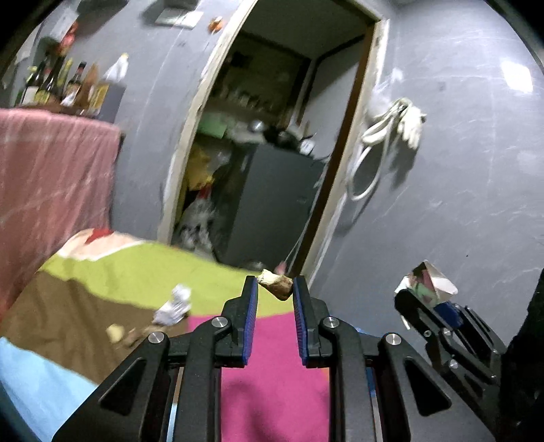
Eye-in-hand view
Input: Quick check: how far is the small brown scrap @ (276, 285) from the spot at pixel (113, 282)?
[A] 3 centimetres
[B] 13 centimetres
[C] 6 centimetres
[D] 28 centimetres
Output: [D]
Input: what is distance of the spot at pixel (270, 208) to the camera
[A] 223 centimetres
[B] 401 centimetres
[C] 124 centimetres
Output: [C]
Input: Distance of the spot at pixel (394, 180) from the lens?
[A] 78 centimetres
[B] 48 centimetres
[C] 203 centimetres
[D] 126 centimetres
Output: [A]
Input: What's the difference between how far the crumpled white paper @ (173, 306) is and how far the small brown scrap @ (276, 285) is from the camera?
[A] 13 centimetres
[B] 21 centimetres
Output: [A]
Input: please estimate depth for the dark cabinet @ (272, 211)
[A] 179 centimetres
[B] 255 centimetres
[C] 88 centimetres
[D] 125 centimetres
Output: [D]
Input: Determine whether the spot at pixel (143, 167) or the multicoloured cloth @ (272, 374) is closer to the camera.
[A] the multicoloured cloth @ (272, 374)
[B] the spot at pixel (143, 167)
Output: [A]
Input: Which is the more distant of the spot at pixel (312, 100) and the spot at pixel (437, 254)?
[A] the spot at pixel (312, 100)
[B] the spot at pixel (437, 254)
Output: [A]
